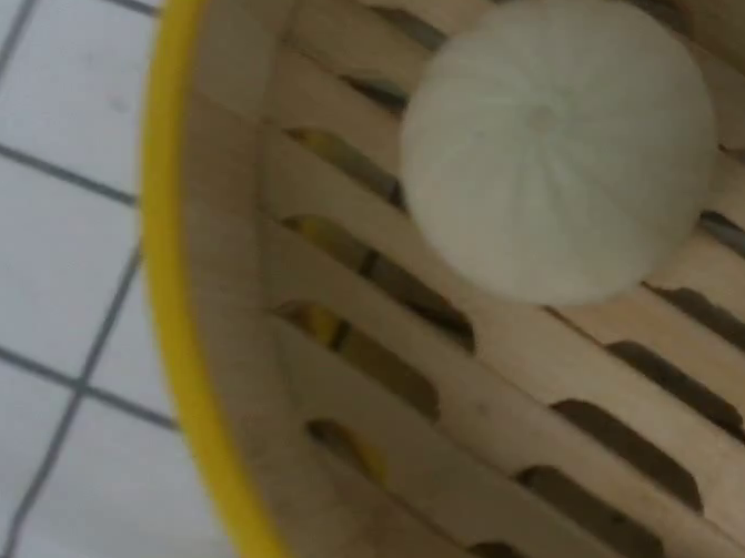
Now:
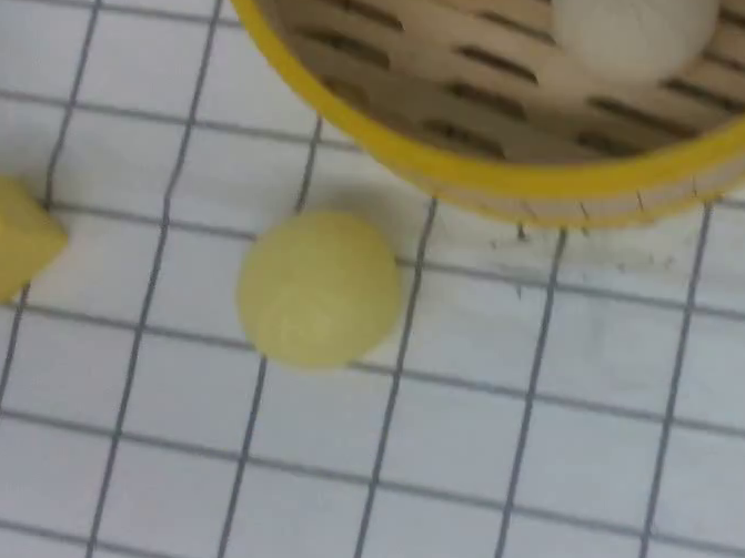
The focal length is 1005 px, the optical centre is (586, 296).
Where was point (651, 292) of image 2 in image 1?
out of view
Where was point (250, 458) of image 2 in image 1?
out of view
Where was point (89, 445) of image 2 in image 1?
out of view
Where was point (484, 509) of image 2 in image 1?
out of view
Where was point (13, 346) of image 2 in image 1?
out of view
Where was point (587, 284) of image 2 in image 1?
out of view
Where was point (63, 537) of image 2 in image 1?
out of view
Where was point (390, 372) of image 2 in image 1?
out of view
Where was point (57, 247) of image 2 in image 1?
out of view
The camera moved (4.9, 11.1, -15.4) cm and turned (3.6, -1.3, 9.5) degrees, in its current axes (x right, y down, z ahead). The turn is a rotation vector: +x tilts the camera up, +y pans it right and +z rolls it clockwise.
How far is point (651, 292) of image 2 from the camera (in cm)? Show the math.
Match in image 1: out of view, so can't triangulate
Depth ~ 34.3 cm
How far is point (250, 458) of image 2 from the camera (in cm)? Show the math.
Match in image 1: out of view, so can't triangulate
Depth ~ 35.7 cm
